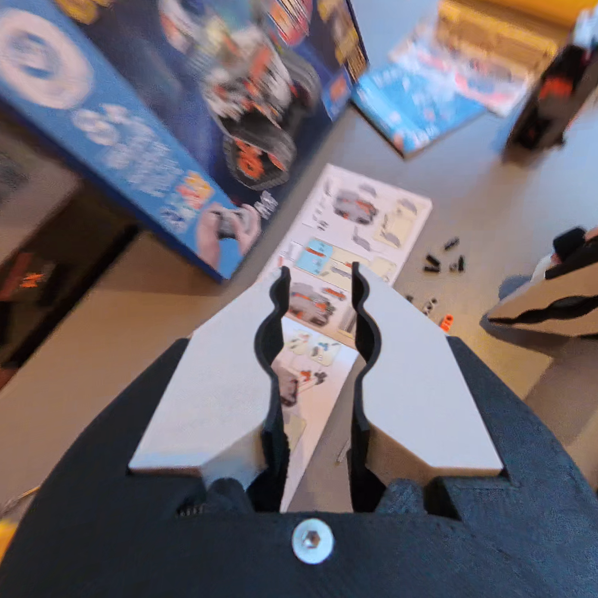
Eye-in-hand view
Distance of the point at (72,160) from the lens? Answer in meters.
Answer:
0.235 m
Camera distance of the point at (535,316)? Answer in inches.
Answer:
11.0 in
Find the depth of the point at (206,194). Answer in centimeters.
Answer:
30.6 cm
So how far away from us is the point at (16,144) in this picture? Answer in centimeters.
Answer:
152.9 cm
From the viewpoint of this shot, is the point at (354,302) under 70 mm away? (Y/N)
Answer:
N
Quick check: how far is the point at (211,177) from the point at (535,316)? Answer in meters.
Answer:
0.301 m
